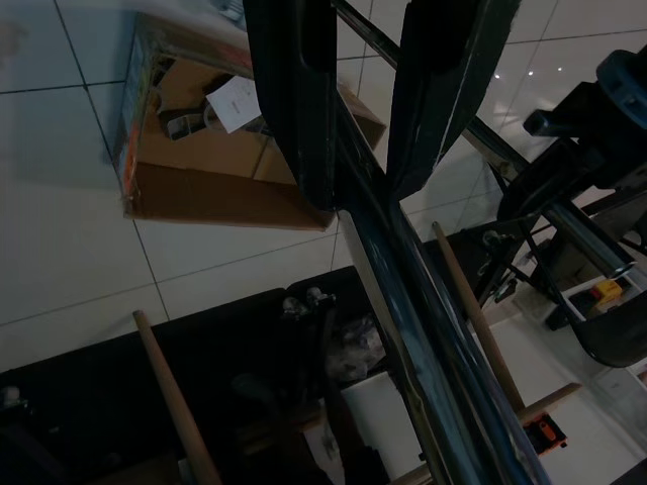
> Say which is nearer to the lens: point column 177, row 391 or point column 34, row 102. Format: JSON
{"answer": "point column 34, row 102"}
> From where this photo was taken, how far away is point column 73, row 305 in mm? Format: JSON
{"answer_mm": 899}
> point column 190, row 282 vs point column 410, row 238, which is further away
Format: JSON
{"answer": "point column 190, row 282"}
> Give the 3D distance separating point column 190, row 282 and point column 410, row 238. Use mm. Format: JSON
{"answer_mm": 987}
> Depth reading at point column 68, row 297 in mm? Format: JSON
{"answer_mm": 876}
